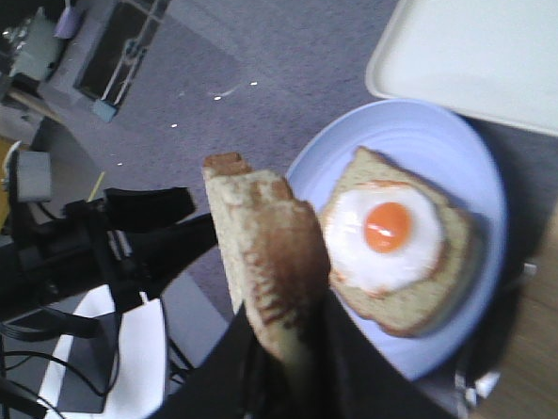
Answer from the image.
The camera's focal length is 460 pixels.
Question: camera to the surface at (358, 31) distance pls
Answer: I'd say 48.4 centimeters.

Question: As seen in the photo, which lies farther from the camera: the surface at (370, 249) or the surface at (220, 6)?
Answer: The farther one is the surface at (220, 6).

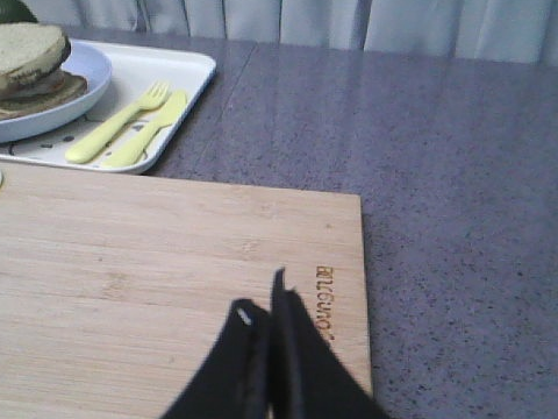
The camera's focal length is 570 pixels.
Question: camera to the surface at (364, 221) distance pls
Answer: I'd say 42.0 centimeters.

Question: As seen in the photo, which lies farther from the camera: the surface at (199, 307) or the surface at (116, 6)?
Answer: The farther one is the surface at (116, 6).

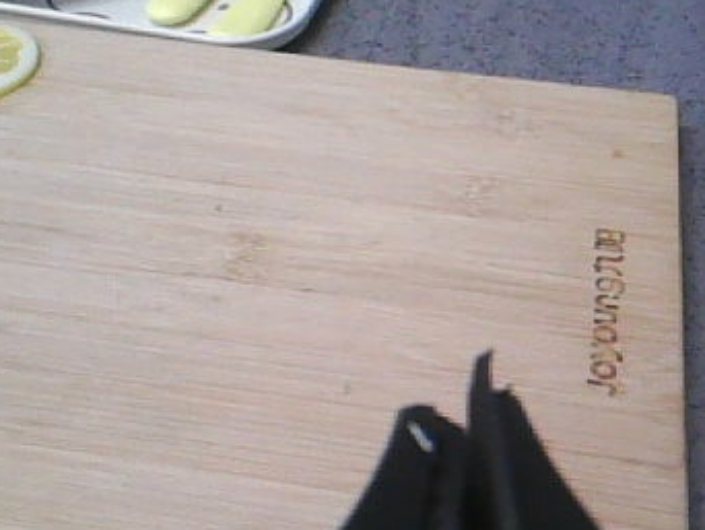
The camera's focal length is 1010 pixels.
Question: camera to the surface at (598, 275) distance pls
Answer: I'd say 32.7 centimeters.

Question: As seen in the photo, which lies farther from the camera: the surface at (139, 380) or the surface at (275, 166)?
Answer: The farther one is the surface at (275, 166).

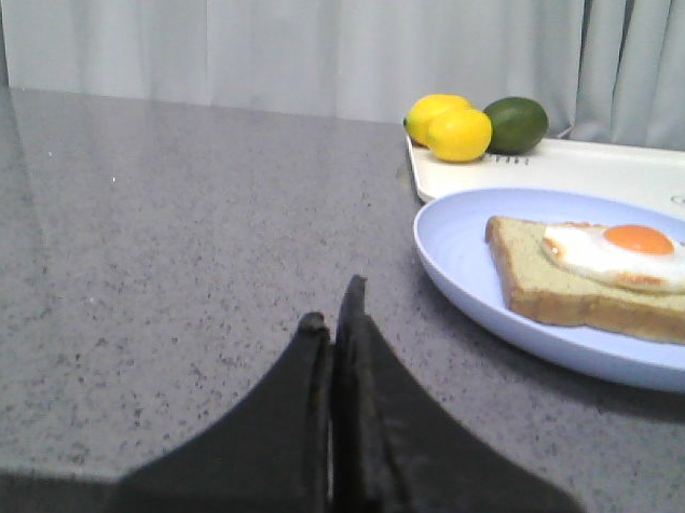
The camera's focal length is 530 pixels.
Question: camera to the surface at (659, 345) distance pls
Answer: I'd say 28.6 centimeters.

Question: As seen in the photo, which lies farther from the camera: the surface at (329, 293) or the surface at (443, 465)?
Answer: The farther one is the surface at (329, 293).

